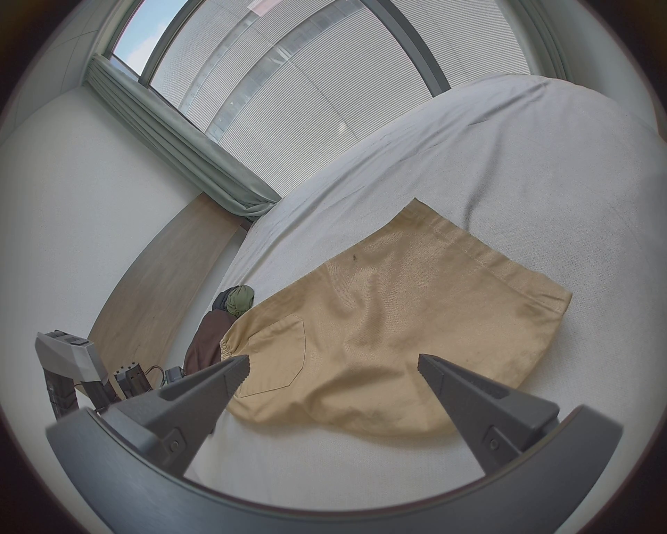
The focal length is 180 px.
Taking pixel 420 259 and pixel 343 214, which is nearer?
pixel 420 259

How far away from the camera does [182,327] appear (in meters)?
0.747

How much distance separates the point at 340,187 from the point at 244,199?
93.8cm

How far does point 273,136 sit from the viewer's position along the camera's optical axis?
1.003 meters

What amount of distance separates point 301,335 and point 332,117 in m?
1.216

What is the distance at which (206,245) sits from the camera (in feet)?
3.339

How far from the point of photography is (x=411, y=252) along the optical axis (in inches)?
9.20

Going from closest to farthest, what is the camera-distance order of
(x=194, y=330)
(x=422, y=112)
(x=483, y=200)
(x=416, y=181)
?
1. (x=483, y=200)
2. (x=416, y=181)
3. (x=422, y=112)
4. (x=194, y=330)

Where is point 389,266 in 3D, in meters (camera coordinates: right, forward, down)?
(0.077, 0.241, 0.000)

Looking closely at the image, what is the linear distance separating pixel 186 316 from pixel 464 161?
1261 mm

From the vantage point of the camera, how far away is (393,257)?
244 millimetres

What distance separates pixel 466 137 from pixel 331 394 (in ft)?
1.767

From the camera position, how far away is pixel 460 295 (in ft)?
0.527

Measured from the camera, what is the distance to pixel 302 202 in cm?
79.1

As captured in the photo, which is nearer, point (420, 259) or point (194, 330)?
point (420, 259)

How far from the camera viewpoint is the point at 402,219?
25.4 cm

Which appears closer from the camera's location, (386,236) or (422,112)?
(386,236)

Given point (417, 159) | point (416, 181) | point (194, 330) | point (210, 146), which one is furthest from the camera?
point (210, 146)

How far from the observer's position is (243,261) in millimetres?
839

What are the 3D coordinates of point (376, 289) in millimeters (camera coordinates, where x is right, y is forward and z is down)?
(57, 231, 30)

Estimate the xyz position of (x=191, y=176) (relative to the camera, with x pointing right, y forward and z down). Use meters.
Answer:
(-1.007, 0.995, -0.643)

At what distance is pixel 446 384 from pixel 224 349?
1.321 ft

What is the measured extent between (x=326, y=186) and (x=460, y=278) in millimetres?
680
